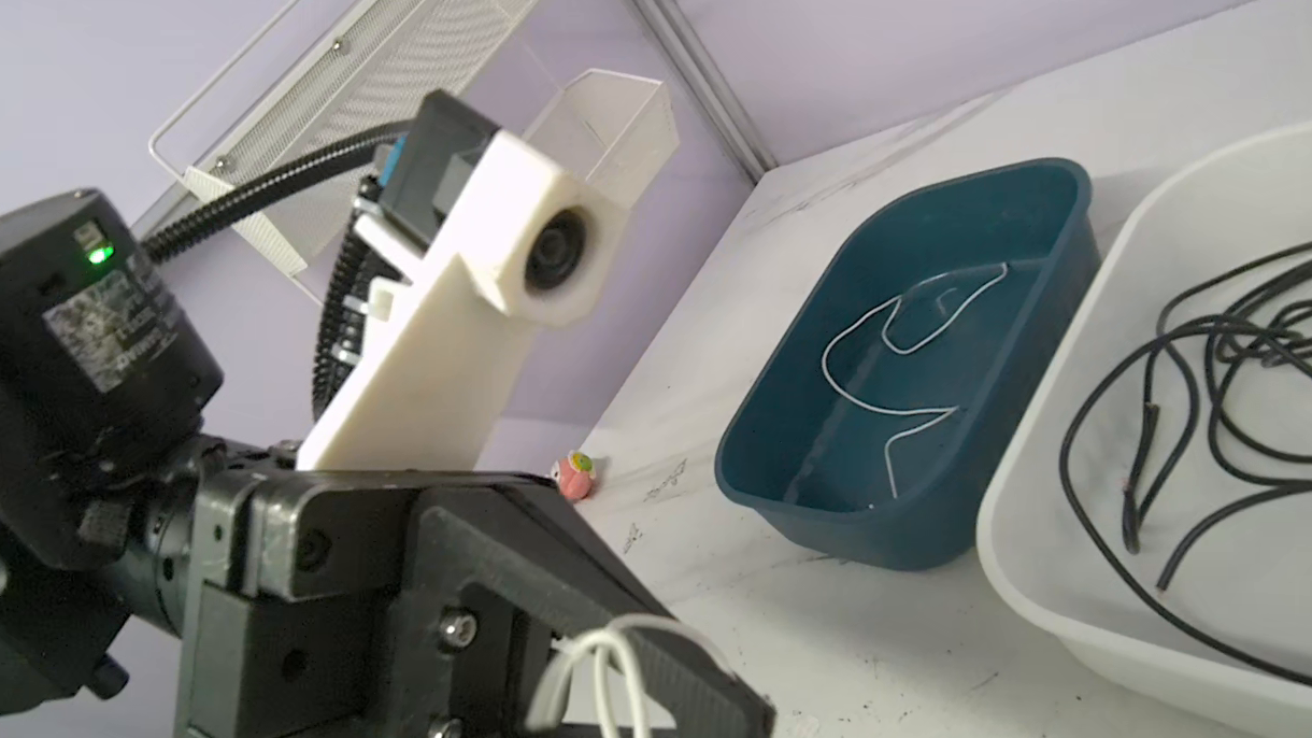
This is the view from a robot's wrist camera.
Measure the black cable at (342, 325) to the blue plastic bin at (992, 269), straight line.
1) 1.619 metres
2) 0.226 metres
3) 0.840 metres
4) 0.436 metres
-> 4
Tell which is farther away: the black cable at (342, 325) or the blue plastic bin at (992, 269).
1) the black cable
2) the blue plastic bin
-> 2
